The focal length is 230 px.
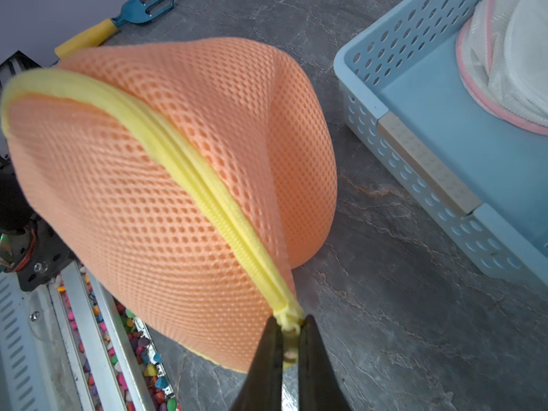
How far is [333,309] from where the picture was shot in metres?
0.212

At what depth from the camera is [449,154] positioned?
215mm

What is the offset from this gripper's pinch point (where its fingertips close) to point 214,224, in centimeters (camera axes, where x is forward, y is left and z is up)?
(-2.0, 2.5, 4.3)

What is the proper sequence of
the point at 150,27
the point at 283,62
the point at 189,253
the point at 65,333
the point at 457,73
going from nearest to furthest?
the point at 189,253
the point at 283,62
the point at 457,73
the point at 65,333
the point at 150,27

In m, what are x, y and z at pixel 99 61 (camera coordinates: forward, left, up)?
(0.073, 0.053, 0.041)

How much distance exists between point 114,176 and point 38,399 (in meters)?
0.333

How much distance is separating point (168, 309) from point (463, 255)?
23.3cm

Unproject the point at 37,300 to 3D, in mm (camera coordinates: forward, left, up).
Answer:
(291, 277, -104)

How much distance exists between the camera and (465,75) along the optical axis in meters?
0.220

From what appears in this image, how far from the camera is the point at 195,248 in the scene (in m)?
0.081

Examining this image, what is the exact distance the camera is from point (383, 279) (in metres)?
0.207

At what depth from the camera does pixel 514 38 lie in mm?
189

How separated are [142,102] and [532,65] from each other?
0.993 feet

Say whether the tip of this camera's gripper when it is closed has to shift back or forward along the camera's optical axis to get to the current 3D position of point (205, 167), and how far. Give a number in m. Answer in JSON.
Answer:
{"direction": "back", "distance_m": 0.026}

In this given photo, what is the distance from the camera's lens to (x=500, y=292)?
0.183 m

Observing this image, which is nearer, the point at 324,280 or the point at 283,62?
the point at 283,62

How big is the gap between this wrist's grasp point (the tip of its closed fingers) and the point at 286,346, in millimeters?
11

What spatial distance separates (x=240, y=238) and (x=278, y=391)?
0.044 meters

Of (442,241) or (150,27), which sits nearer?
(442,241)

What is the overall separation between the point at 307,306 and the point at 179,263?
16.4 centimetres

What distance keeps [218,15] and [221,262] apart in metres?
0.396

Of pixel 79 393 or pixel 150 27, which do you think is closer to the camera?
pixel 79 393

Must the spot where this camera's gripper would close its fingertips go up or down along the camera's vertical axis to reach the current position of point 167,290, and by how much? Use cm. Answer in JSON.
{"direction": "up", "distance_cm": 1.8}

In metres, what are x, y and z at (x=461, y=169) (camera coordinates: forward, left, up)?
(0.209, -0.180, 0.032)

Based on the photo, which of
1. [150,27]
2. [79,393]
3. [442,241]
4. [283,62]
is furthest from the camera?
[150,27]

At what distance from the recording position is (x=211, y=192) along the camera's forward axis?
7.3cm

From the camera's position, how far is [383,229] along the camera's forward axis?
21.7cm
